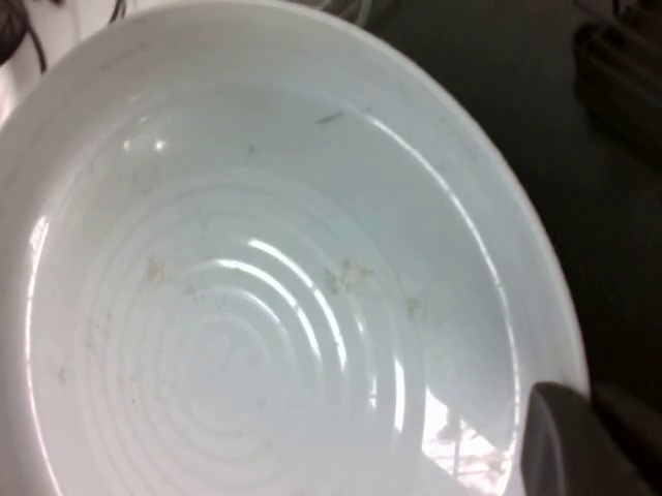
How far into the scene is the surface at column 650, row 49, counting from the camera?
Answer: The camera is 40 centimetres from the surface at column 650, row 49.
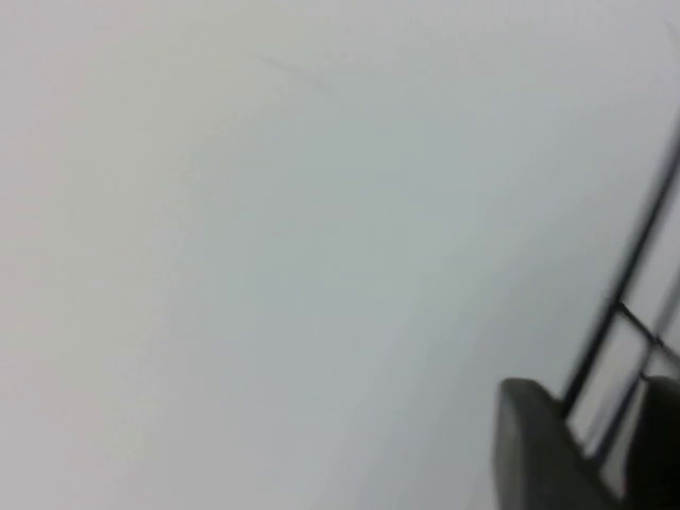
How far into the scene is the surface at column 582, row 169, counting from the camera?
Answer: The camera is 40 centimetres from the surface at column 582, row 169.
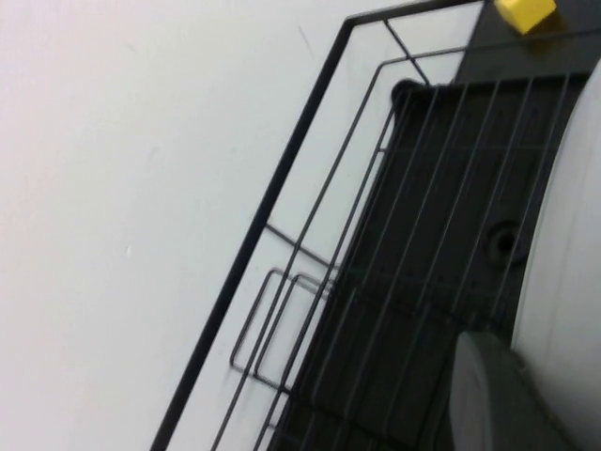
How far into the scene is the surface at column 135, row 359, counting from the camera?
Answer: The camera is 43 centimetres from the surface at column 135, row 359.
